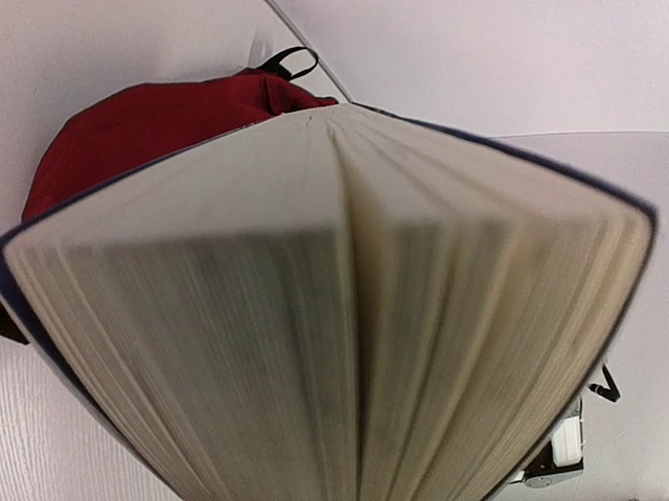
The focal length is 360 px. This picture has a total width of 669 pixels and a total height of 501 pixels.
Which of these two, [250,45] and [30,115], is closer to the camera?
[30,115]

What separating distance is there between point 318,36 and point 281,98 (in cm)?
32.2

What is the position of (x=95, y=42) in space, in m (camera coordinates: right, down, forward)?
(-0.180, -0.159, 0.208)

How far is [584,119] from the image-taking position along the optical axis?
0.709m

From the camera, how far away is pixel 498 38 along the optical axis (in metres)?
0.510

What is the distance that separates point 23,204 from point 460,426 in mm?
251

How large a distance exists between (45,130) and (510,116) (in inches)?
35.70

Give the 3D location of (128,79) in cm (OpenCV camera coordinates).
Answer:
(-16.3, -13.6, 24.2)

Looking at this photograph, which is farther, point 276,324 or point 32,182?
point 32,182

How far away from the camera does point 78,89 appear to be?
201 mm

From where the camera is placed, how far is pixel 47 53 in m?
0.172

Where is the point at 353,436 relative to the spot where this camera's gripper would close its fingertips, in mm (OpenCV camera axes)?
(4, -19, -39)

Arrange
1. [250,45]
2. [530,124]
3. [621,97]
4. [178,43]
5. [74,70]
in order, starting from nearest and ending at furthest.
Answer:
[74,70] → [178,43] → [250,45] → [621,97] → [530,124]

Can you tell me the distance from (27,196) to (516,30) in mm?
699

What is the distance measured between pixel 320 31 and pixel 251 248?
625mm

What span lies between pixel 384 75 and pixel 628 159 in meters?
0.714

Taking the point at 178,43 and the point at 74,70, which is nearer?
the point at 74,70

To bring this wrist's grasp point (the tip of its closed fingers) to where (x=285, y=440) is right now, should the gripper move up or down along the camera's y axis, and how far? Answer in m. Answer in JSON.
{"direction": "up", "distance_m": 0.017}

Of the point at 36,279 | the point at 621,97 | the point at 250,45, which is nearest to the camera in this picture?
the point at 36,279

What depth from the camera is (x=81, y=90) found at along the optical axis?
0.666 feet

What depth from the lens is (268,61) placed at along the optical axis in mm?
413

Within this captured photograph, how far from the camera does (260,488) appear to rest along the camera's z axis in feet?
0.200

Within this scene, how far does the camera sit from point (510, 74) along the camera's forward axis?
1.996 ft

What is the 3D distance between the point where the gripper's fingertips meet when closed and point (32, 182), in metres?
0.212

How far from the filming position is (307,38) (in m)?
0.564

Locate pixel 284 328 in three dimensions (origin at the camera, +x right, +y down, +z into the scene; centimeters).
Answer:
(-0.6, 1.2, 4.8)

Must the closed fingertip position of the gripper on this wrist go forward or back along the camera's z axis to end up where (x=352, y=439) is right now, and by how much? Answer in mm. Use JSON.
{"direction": "back", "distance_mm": 39}
